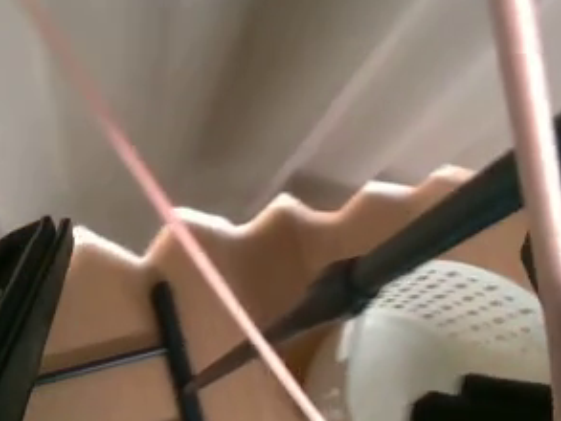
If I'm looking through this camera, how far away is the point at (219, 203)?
It's 115.9 cm away.
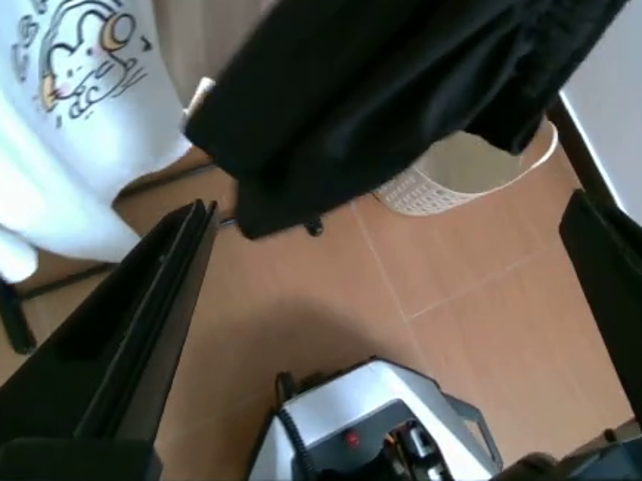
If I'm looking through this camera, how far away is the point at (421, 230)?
It's 143.6 cm away.
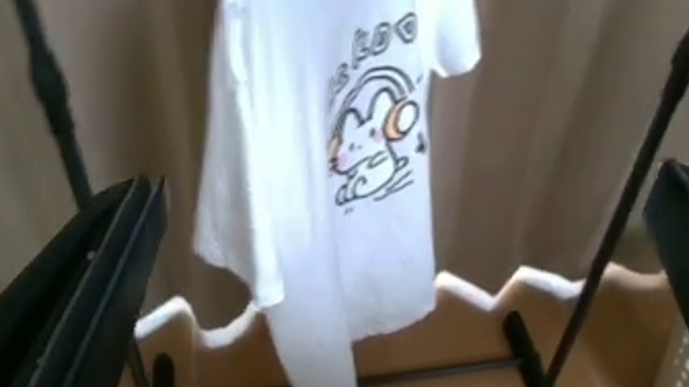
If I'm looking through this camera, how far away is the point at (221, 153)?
It's 55.9 cm away.
